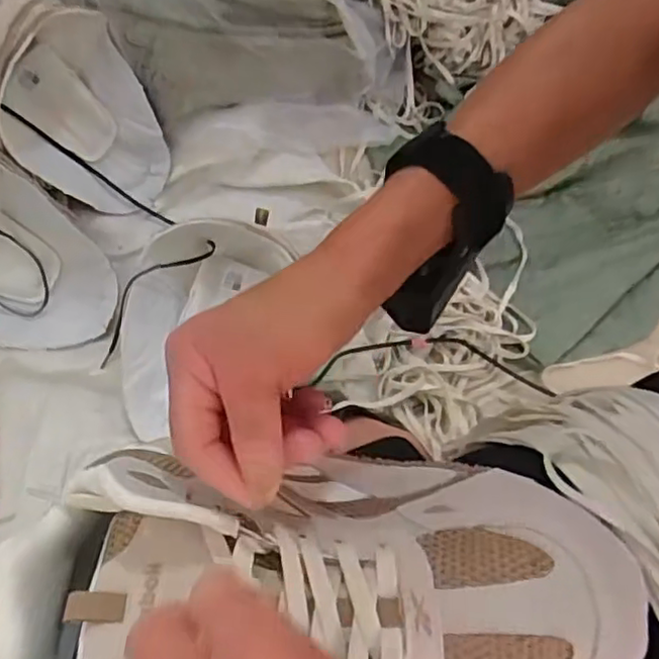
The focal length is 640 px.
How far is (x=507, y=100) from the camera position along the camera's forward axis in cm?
28.0

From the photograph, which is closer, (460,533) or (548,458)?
(460,533)

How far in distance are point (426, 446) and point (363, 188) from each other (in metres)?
0.342

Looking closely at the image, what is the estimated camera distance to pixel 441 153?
0.279 meters

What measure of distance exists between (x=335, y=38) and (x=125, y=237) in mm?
357

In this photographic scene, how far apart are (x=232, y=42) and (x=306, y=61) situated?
3.93 inches

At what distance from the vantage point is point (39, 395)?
0.668 meters

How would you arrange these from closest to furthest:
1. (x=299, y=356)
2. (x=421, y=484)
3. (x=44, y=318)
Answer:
(x=299, y=356)
(x=421, y=484)
(x=44, y=318)

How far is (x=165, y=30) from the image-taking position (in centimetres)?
70.6

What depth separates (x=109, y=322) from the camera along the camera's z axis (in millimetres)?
693

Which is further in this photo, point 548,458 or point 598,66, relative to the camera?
point 548,458

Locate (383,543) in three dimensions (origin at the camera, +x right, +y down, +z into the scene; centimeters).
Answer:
(2.2, 9.0, 28.3)

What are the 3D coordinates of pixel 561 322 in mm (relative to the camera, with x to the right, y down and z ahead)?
(259, -9, 767)

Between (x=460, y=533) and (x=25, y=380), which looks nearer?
(x=460, y=533)

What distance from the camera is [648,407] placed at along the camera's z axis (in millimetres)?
344

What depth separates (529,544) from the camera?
279 millimetres

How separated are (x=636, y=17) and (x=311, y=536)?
25.8 centimetres

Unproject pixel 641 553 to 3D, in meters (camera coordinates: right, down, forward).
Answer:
(0.128, 0.093, 0.294)

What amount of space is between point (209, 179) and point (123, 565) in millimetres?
613

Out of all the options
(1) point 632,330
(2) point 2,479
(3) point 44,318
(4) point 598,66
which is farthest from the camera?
(1) point 632,330

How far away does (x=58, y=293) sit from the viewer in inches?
27.42

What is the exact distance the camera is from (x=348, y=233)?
0.265 m

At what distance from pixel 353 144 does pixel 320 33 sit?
150 millimetres
